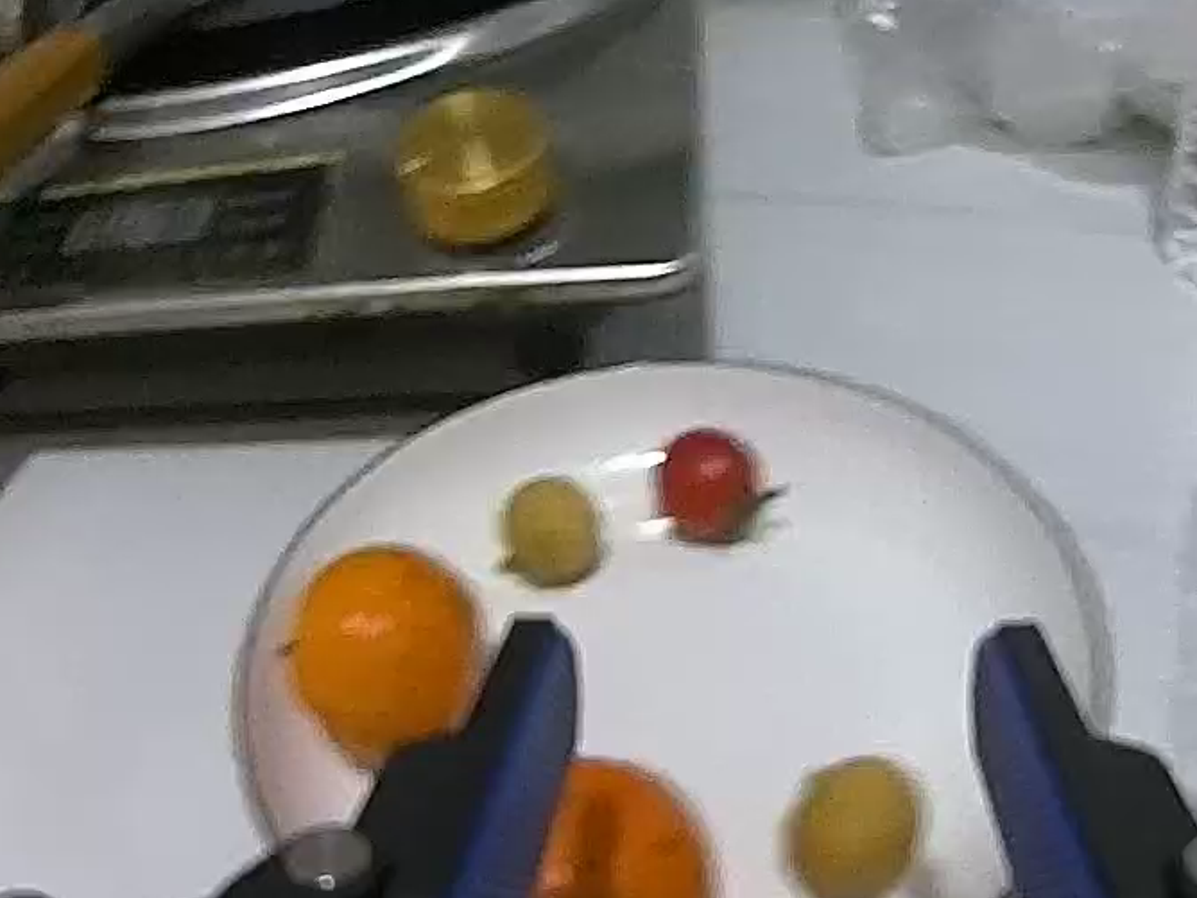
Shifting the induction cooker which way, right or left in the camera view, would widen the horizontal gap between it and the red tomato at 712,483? left
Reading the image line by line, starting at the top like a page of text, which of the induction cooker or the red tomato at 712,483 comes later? the red tomato
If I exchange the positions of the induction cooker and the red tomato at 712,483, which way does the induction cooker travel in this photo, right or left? right
